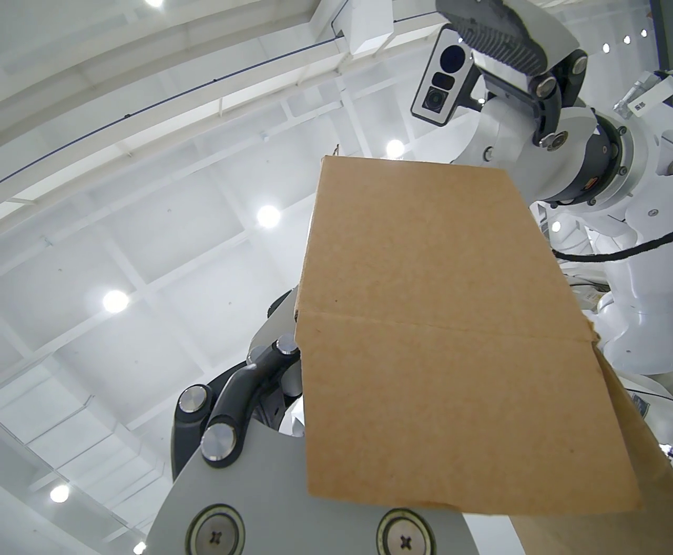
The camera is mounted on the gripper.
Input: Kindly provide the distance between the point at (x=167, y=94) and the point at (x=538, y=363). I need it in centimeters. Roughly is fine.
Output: 384 cm.
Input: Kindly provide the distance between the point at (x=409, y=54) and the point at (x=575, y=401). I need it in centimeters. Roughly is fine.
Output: 453 cm.
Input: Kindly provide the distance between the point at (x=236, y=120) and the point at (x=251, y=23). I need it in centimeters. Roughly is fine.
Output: 104 cm.
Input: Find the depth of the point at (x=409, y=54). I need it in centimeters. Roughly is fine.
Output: 327 cm.
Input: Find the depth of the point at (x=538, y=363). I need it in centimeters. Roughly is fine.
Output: 6 cm.
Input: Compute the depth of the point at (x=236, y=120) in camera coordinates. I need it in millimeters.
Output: 3154 mm.
